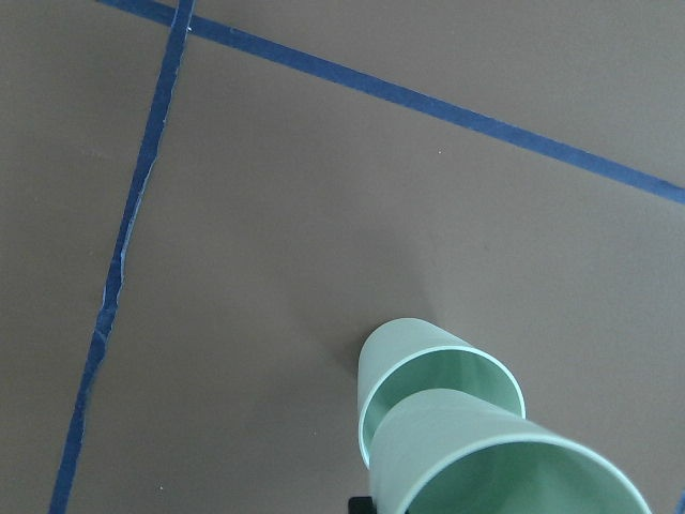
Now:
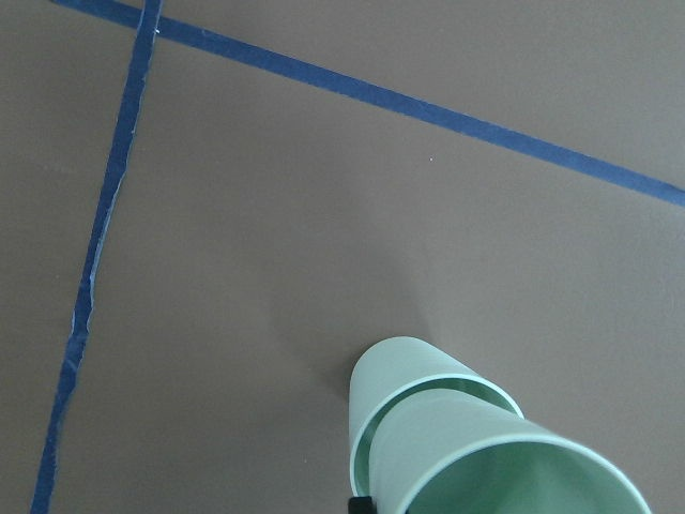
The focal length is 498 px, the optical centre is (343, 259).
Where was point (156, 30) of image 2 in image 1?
[189, 28]
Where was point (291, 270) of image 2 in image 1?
[306, 253]
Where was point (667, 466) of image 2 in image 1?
[659, 451]
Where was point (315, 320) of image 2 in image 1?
[327, 301]
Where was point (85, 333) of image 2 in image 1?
[114, 307]
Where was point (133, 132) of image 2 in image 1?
[164, 121]
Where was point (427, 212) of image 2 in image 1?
[435, 202]
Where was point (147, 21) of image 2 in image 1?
[180, 20]
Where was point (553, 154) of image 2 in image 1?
[555, 150]
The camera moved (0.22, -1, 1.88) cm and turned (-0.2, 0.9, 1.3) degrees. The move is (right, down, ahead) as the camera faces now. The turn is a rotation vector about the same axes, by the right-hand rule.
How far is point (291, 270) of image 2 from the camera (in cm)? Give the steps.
Match in image 1: (306, 253)
Lens distortion: small
Without the rotation = (306, 253) rotated by (0.2, -0.9, -1.3) degrees = (298, 252)
Shift in y = 252 - 270 = -18 px
Pixels from centre = 252 - 259 = -7 px
Depth = (focal length * move down - pixels from centre * move ahead) / shift = (498 * (-1) - (-7) * 1.88) / (-18) = (-498 - (-13.16)) / (-18) = -484.84 / (-18) = 26.9 cm
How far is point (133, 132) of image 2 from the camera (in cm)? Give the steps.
Match in image 1: (164, 121)
Lens distortion: small
Without the rotation = (164, 121) rotated by (0.2, -0.9, -1.3) degrees = (152, 123)
Shift in x = 152 - 133 = 19 px
Pixels from centre = 152 - 343 = -191 px
Depth = (focal length * move right - pixels from centre * move ahead) / shift = (498 * 0.22 - (-191) * 1.88) / 19 = (109.56 - (-359.08)) / 19 = 468.64 / 19 = 24.7 cm
